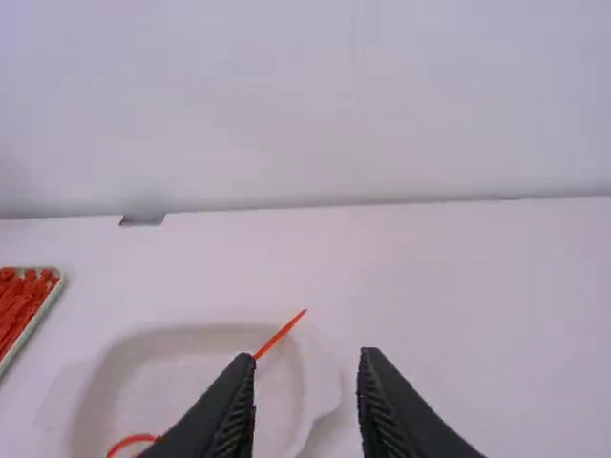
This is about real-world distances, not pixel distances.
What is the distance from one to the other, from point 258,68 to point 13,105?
1.104 ft

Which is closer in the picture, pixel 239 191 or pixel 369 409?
pixel 369 409

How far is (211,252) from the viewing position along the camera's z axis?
50.2cm

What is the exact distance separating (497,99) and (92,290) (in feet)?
1.910

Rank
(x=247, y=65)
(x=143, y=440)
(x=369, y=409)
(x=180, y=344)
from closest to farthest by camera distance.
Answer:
(x=369, y=409)
(x=143, y=440)
(x=180, y=344)
(x=247, y=65)

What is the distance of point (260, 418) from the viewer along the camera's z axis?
319 millimetres

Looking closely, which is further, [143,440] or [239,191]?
[239,191]

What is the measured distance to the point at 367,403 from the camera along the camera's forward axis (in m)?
0.094

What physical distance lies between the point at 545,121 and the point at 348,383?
1.511ft

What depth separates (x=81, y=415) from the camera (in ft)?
0.965

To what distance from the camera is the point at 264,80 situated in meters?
0.489

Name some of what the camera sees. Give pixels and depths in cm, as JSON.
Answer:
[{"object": "small grey bracket", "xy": [141, 218], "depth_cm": 58.1}, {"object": "white dish", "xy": [182, 367], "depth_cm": 35.9}]

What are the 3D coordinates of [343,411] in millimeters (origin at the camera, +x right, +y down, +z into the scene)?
(32, 155, 325)

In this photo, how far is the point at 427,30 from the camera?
460 millimetres

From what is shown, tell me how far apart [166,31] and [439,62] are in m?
0.345

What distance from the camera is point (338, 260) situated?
0.483 metres

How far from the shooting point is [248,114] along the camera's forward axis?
0.514m

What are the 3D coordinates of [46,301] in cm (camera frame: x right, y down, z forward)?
(-29.6, 7.7, 42.0)
